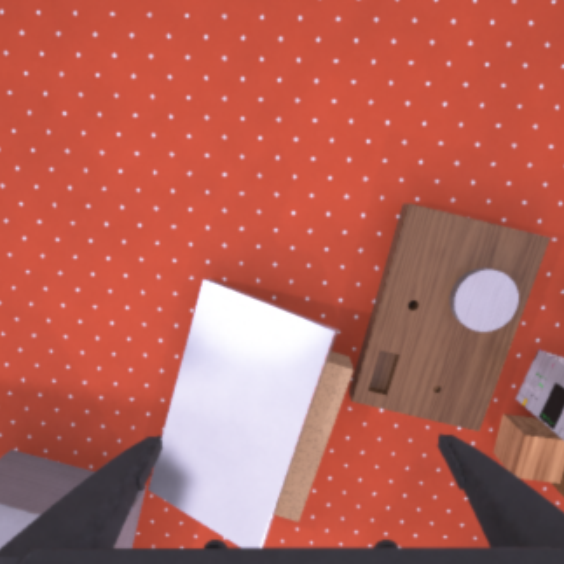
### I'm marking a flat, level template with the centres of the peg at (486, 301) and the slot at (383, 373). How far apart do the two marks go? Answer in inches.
3 inches

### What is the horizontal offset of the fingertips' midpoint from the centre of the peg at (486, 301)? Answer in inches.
5 inches

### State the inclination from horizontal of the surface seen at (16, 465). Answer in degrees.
90 deg

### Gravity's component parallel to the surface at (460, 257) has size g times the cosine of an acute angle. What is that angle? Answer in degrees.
90 deg

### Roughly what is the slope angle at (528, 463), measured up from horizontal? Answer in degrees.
1 deg

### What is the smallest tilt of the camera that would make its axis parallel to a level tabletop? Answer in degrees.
81 deg

